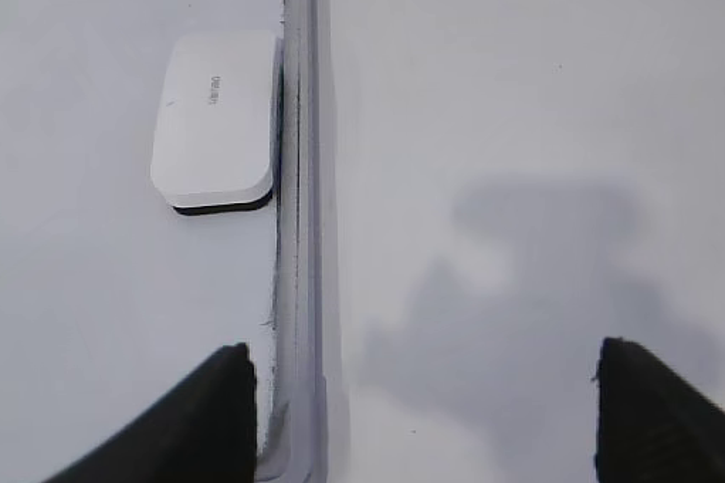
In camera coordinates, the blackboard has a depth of 289mm.
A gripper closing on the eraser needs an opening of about 64mm.
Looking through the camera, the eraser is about 376mm away.
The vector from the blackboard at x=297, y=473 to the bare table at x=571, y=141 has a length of 248mm.
